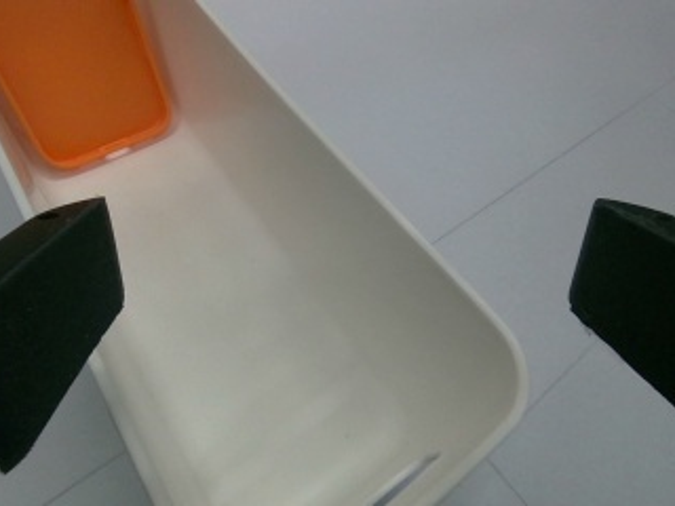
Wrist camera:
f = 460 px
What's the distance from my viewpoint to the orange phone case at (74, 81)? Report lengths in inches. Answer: 9 inches
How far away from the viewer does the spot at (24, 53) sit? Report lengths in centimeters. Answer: 21 centimeters
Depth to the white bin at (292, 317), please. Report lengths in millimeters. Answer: 221 millimeters
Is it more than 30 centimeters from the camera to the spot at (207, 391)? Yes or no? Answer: No
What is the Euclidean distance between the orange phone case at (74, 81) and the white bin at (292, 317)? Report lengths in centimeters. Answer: 16 centimeters
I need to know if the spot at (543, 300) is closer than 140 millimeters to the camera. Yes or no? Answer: No
